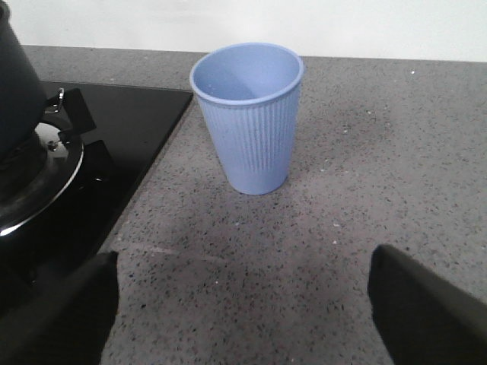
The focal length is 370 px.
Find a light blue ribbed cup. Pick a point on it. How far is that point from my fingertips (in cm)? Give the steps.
Where the fingertips would meet: pixel (248, 275), depth ≈ 11.7 cm
Light blue ribbed cup: pixel (246, 84), depth ≈ 30.9 cm
Ahead = object depth - fingertip depth = 30.9 - 11.7 = 19.2 cm
Right of the fingertips ≈ -0.1 cm
Down from the fingertips ≈ -10.7 cm
Distance = √(ahead² + right² + down²) = √(19.2² + (-0.1)² + (-10.7)²) = 22.0 cm
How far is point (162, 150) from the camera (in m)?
0.378
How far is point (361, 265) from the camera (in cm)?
26.7
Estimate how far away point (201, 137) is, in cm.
38.9
